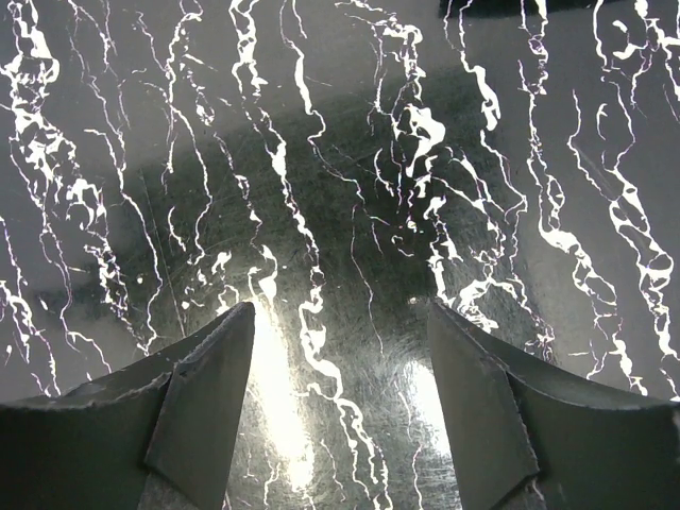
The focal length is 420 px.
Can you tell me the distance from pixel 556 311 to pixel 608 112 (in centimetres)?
16.3

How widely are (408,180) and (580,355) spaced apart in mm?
201

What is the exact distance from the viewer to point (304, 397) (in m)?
0.367

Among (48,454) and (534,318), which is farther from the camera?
(534,318)

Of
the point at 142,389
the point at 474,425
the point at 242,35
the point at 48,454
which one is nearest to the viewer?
the point at 48,454

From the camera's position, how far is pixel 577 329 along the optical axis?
13.20 inches

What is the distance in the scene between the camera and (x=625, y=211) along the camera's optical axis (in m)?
0.325

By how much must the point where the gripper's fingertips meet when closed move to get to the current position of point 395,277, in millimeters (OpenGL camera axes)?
(45, 4, -201)

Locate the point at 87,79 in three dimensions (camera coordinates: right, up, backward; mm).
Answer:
(-233, 164, -373)

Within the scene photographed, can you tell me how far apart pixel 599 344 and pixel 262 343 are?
0.281 metres

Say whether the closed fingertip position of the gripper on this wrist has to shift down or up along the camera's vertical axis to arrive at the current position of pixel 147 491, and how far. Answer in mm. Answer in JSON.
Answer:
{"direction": "down", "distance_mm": 20}

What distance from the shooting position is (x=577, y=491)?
0.198 feet

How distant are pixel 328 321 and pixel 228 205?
0.134 meters

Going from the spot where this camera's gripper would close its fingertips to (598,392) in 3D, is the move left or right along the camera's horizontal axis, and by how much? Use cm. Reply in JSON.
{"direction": "right", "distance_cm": 4.5}

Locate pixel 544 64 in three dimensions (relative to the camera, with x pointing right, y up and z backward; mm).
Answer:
(159, 155, -326)

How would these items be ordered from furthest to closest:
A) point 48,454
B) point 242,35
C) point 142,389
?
point 242,35 → point 142,389 → point 48,454

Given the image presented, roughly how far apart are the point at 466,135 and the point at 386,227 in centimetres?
9.9

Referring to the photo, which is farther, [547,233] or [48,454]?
[547,233]

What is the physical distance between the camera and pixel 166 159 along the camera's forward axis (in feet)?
1.210

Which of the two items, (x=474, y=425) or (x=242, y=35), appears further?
(x=242, y=35)

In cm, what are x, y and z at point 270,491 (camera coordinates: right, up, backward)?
(-6.7, -21.1, -37.6)

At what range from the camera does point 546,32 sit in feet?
1.065

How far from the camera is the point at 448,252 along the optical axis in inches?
13.54

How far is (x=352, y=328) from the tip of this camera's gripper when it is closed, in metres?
0.212

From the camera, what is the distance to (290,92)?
1.154ft

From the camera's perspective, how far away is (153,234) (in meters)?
0.374

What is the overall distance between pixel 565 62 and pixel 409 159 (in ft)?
0.467
